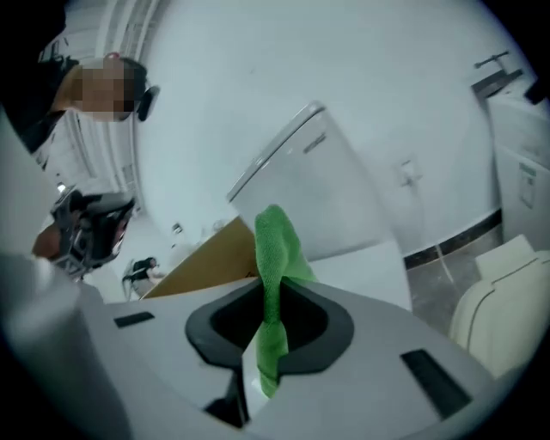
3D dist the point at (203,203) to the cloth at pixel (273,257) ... 959 millimeters
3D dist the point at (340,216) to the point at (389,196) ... 252 millimeters
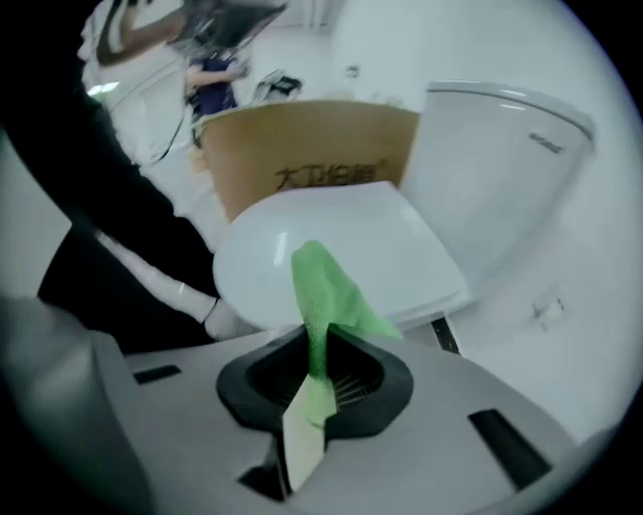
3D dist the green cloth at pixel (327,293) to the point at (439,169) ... 363 millimeters
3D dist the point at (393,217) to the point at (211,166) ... 577 millimeters
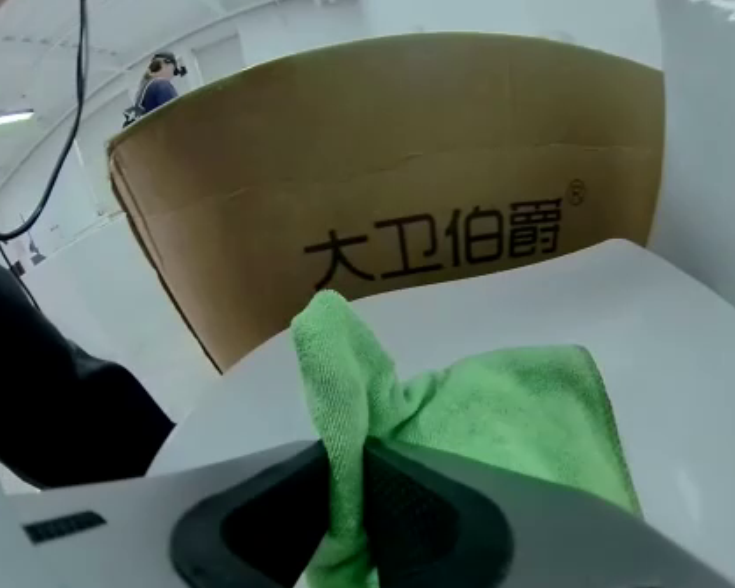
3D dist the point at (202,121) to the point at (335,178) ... 159 millimeters
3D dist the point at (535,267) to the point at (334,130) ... 241 millimeters
